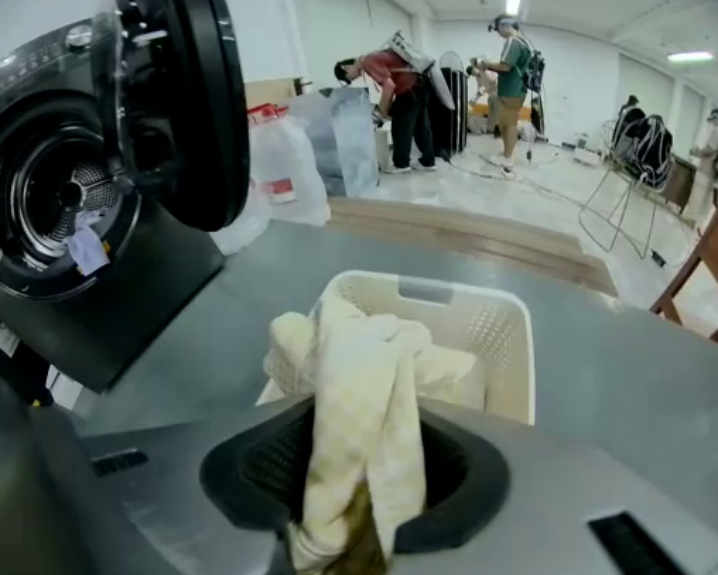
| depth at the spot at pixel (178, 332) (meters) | 0.492 |
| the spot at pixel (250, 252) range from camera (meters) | 0.711 |
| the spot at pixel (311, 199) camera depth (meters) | 0.871 |
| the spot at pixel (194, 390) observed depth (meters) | 0.375 |
